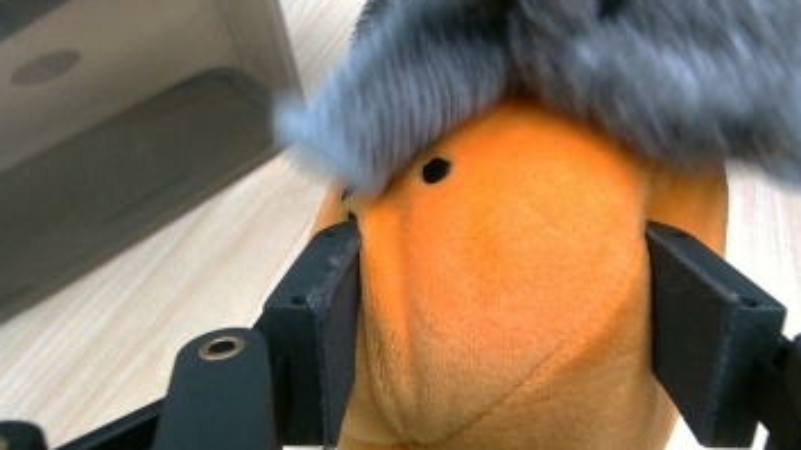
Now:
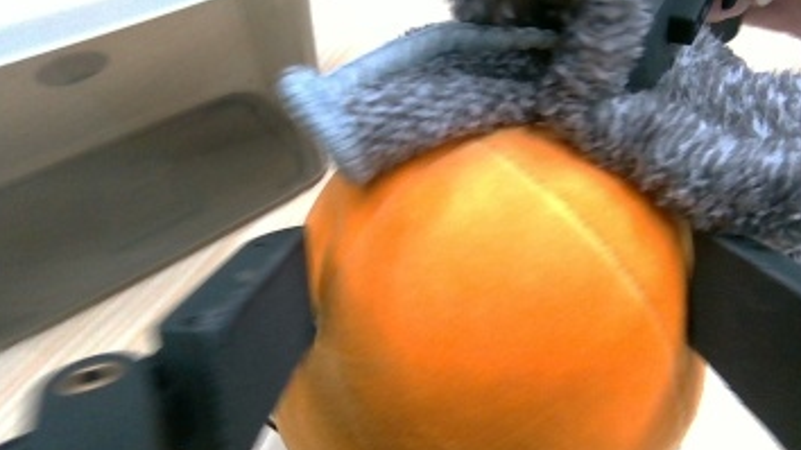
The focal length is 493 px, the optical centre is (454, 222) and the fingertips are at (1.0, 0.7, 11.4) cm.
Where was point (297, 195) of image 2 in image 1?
[279, 152]
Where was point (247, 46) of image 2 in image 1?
[218, 25]
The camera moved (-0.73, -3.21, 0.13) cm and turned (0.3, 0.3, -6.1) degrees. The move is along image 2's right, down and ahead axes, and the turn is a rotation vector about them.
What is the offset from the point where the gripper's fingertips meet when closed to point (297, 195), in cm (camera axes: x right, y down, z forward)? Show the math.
Same point in image 1: (279, 152)
Lens distortion: small
Without the rotation = (279, 152) rotated by (-0.3, -0.3, 6.1) degrees = (285, 136)
Shift in y = 136 - 195 = -59 px
Pixels from centre = 136 - 222 = -86 px
Depth = (focal length · move down - pixels from centre · move ahead) / shift = (493 · (-3.21) - (-86) · 0.13) / (-59) = (-1582.53 - (-11.18)) / (-59) = -1571.35 / (-59) = 26.6 cm
Right of the camera = (x - centre x) · depth / focal length = (297 - 454) · 26.6 / 493 = -8.5 cm
Down from the camera = (y - centre y) · depth / focal length = (195 - 222) · 26.6 / 493 = -1.5 cm
Offset = (right, down, depth) - fingertips = (-8.5, -1.5, 26.6) - (1.0, 0.7, 11.4) = (-9.5, -2.2, 15.2) cm
If I closed now, would that point be between the fingertips? no
